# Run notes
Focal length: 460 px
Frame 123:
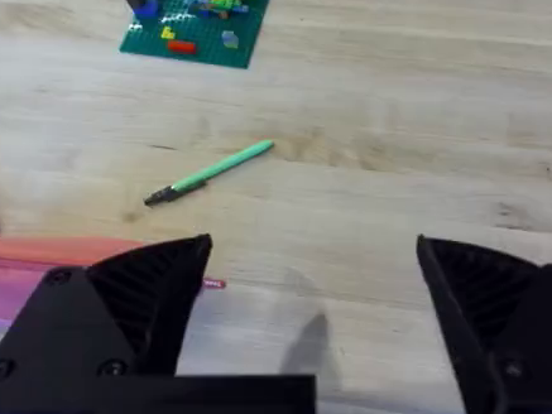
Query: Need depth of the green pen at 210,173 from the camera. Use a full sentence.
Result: From the look of it, the green pen at 210,173 is 492 mm from the camera.
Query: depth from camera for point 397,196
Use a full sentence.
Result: Relative to the camera, point 397,196 sits at a depth of 462 mm.
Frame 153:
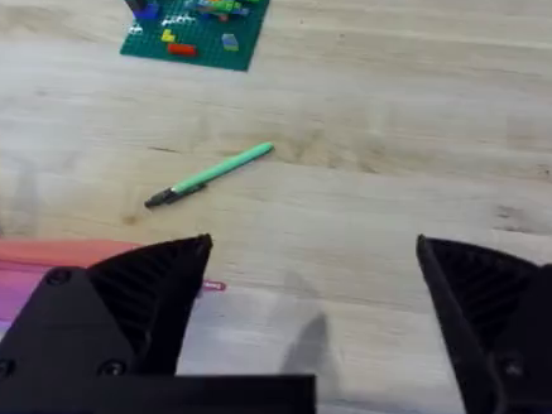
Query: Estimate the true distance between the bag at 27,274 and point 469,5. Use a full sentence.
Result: The Euclidean distance from the bag at 27,274 to point 469,5 measures 549 mm.
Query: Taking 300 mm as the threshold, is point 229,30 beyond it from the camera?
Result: yes
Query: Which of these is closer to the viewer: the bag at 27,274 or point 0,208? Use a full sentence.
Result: Between the bag at 27,274 and point 0,208, the lens is nearest to the bag at 27,274.
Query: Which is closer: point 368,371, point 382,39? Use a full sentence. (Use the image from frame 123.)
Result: Depth-wise, of point 368,371 and point 382,39, the nearer is point 368,371.
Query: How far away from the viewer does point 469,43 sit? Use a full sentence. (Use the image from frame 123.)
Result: The z-distance from the camera to point 469,43 is 518 mm.
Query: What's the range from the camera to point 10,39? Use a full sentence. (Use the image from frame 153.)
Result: Point 10,39 appears at a camera distance of 609 mm.
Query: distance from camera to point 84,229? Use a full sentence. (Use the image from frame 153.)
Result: The depth of point 84,229 is 495 mm.
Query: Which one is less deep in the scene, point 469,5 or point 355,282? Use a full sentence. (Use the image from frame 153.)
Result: Of the two, point 469,5 and point 355,282, the one nearest the camera is point 355,282.
